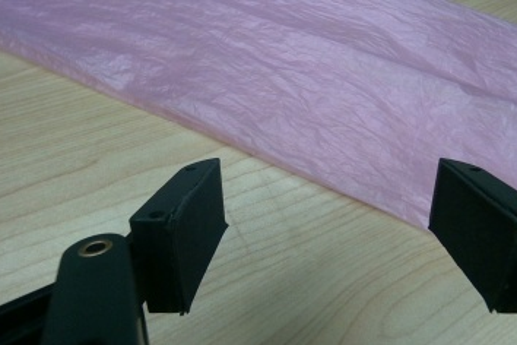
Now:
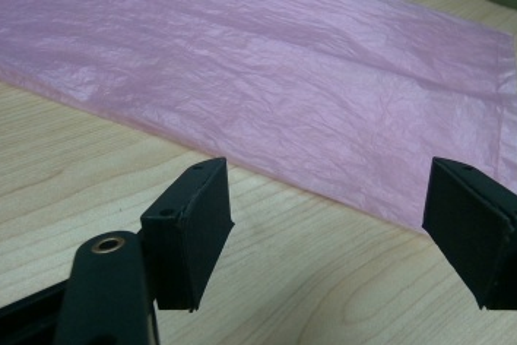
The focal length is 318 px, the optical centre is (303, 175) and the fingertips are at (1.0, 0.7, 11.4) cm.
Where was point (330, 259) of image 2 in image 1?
[369, 268]
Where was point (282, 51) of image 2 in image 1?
[320, 48]
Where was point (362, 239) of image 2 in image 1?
[402, 249]
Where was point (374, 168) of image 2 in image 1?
[414, 175]
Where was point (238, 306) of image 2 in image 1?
[274, 312]
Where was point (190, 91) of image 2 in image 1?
[226, 84]
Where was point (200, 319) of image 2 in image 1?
[235, 323]
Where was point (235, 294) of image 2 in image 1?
[271, 300]
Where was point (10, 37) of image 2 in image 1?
[49, 21]
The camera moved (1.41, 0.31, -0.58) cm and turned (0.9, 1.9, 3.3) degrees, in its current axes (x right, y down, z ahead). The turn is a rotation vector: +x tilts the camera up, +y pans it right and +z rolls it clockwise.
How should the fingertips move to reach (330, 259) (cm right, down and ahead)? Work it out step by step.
In image 1: (369, 268)
Lens distortion: small
With the camera's turn undone = (369, 268) rotated by (-0.9, -1.9, -3.3) degrees = (364, 269)
Parallax in x = 364 - 330 = 34 px
Pixels from centre = 364 - 303 = 61 px
Depth = (focal length * move right - pixels from centre * move ahead) / parallax = (318 * 1.41 - 61 * (-0.58)) / 34 = (448.38 - (-35.38)) / 34 = 483.76 / 34 = 14.2 cm
Right of the camera = (x - centre x) * depth / focal length = (330 - 303) * 14.2 / 318 = 1.2 cm
Down from the camera = (y - centre y) * depth / focal length = (259 - 175) * 14.2 / 318 = 3.8 cm
From the fingertips = (right, down, depth) - fingertips = (1.2, 3.8, 14.2) - (1.0, 0.7, 11.4) = (0.2, 3.1, 2.8) cm
Between the fingers? no
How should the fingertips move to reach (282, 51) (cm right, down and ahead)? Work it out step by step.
In image 1: (320, 48)
Lens distortion: small
With the camera's turn undone = (320, 48) rotated by (-0.9, -1.9, -3.3) degrees = (302, 53)
Parallax in x = 302 - 282 = 20 px
Pixels from centre = 302 - 303 = -1 px
Depth = (focal length * move right - pixels from centre * move ahead) / parallax = (318 * 1.41 - (-1) * (-0.58)) / 20 = (448.38 - 0.58) / 20 = 447.8 / 20 = 22.4 cm
Right of the camera = (x - centre x) * depth / focal length = (282 - 303) * 22.4 / 318 = -1.5 cm
Down from the camera = (y - centre y) * depth / focal length = (51 - 175) * 22.4 / 318 = -8.7 cm
From the fingertips = (right, down, depth) - fingertips = (-1.5, -8.7, 22.4) - (1.0, 0.7, 11.4) = (-2.5, -9.4, 11.0) cm
Between the fingers? no
